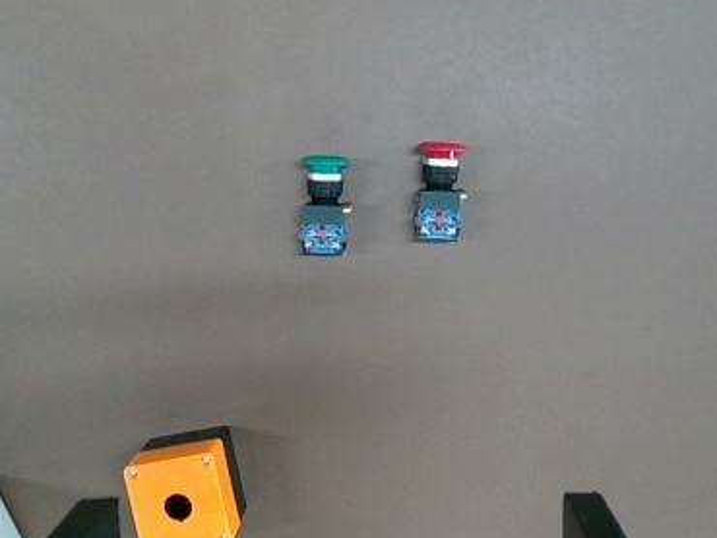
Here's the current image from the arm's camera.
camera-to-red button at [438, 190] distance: 0.591 m
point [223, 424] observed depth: 0.657 m
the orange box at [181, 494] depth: 0.604 m
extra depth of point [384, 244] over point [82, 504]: 0.461 m
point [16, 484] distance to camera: 0.675 m
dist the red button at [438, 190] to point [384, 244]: 0.069 m
